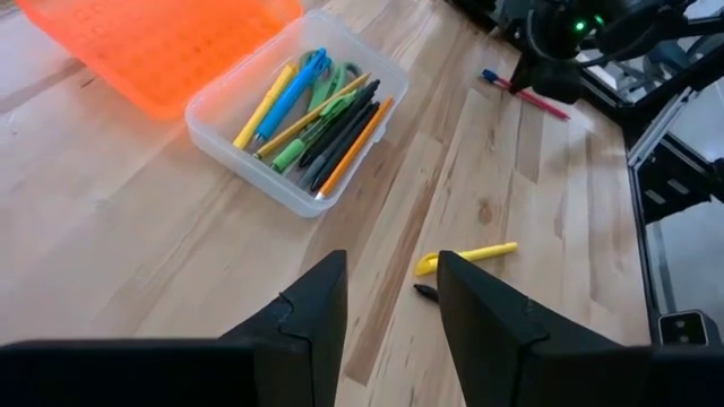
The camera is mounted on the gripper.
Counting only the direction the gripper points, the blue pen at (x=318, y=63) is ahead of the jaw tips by 30.1 centimeters.
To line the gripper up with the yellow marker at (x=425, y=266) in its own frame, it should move 4.4 centimeters right and 10.7 centimeters down.
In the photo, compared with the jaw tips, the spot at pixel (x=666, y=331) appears lower.
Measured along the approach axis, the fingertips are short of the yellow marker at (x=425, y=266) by 19.4 centimeters.
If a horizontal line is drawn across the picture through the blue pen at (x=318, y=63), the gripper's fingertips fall below it.
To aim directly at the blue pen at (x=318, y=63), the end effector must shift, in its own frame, up.
